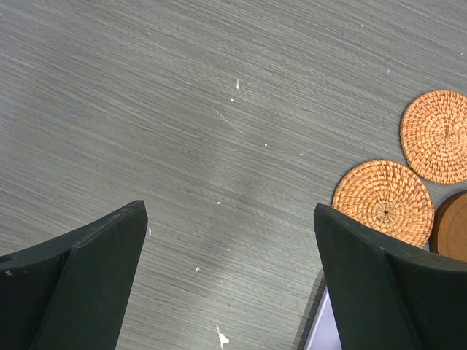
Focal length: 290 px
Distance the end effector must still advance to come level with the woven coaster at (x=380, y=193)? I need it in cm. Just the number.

8.4

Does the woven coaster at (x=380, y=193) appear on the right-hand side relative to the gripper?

Yes.

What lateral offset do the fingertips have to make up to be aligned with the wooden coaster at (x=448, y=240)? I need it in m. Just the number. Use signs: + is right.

0.215

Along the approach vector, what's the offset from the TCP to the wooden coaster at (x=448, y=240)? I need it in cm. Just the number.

4.7

